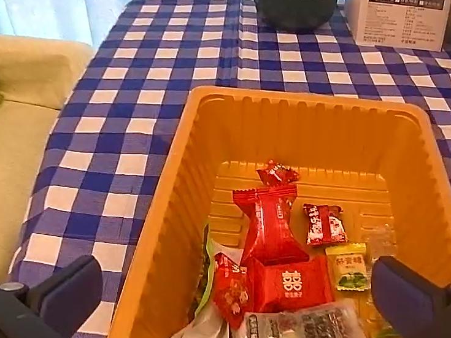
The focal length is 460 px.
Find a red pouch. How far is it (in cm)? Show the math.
Position in the image: (281, 286)
Edge pixels: (288, 262), (292, 310)
Span in the image = sqrt((292 - 288)**2 + (310 - 262)**2) = 48 px
Real span ~ 3.3 cm
Distance = focal length * real span / span in the image = 460 * 3.3 / 48 = 31.6 cm
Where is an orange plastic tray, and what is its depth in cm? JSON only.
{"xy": [364, 156], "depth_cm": 40.9}
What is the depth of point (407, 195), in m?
0.359
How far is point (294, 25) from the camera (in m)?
0.635
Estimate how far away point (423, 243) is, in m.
0.313
